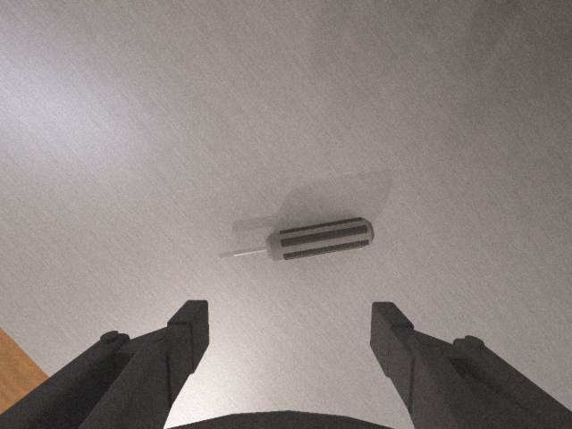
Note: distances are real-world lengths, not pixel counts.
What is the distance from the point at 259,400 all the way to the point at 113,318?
0.127 metres

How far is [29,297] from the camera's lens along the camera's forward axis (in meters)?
0.166

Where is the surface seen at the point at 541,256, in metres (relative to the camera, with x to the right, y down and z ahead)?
(0.181, 0.030, 0.159)

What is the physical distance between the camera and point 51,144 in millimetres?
156

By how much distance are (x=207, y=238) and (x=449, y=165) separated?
0.576ft

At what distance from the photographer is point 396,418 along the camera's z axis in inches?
6.75

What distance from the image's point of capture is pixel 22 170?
0.517 ft

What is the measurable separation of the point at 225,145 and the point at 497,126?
0.605 feet

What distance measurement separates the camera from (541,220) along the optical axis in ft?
0.512

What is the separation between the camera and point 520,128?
151 mm

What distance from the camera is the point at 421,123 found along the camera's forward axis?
0.151 m

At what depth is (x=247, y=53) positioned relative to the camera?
14.8 cm

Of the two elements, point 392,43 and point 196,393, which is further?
point 196,393

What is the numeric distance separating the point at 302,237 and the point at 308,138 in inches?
2.68

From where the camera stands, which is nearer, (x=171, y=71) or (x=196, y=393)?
(x=171, y=71)

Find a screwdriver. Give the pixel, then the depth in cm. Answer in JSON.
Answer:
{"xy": [314, 239], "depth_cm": 14.0}

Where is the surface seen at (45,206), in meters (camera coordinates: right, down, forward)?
(-0.172, -0.006, 0.160)
